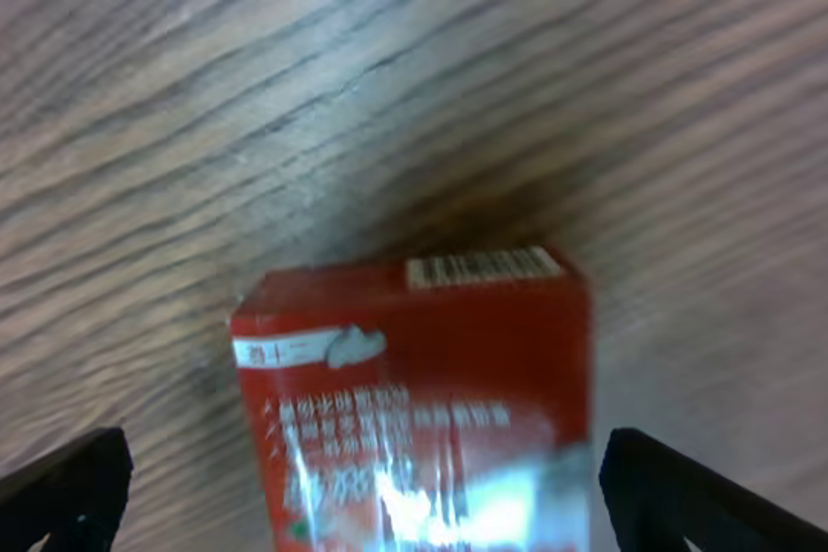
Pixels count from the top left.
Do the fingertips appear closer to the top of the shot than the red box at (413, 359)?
No.
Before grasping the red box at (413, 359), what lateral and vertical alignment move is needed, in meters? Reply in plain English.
Move 0.011 meters to the right and 0.015 meters up.
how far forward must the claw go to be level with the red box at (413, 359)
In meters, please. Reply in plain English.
About 0.010 meters, forward only.
